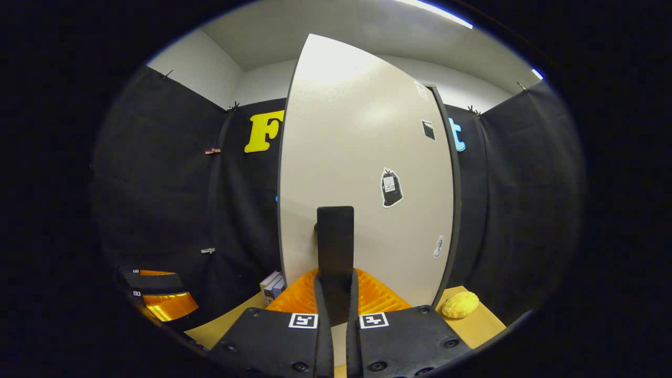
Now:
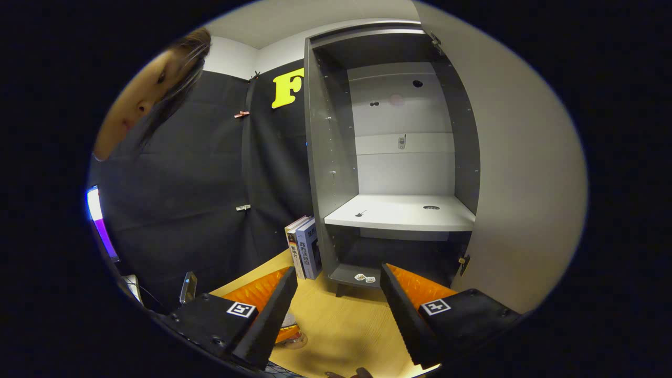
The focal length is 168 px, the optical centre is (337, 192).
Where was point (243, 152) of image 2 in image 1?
[210, 193]
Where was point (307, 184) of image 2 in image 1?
[273, 237]
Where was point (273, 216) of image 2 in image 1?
[238, 262]
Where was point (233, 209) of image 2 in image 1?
[198, 251]
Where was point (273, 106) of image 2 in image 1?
[245, 150]
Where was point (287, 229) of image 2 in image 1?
[263, 285]
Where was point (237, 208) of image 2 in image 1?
[202, 250]
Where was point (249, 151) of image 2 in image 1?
[216, 193]
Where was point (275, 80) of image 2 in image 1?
[252, 118]
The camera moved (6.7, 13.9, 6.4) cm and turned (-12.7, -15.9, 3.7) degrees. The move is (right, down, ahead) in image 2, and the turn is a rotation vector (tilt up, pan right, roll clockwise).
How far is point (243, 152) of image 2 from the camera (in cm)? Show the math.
In image 1: (210, 193)
Lens distortion: too large to triangulate
Depth ≈ 95.3 cm
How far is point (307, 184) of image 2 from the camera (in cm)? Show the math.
In image 1: (273, 237)
Lens distortion: too large to triangulate
Depth ≈ 87.1 cm
